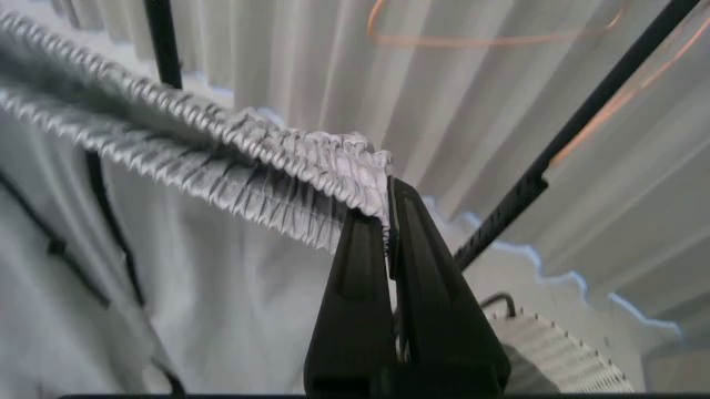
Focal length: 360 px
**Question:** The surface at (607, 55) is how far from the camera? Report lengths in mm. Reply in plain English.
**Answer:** 890 mm.

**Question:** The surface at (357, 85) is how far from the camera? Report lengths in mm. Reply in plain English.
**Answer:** 1283 mm.

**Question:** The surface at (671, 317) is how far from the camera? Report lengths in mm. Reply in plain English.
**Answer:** 1277 mm.

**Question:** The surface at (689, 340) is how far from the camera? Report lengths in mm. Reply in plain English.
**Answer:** 1254 mm.

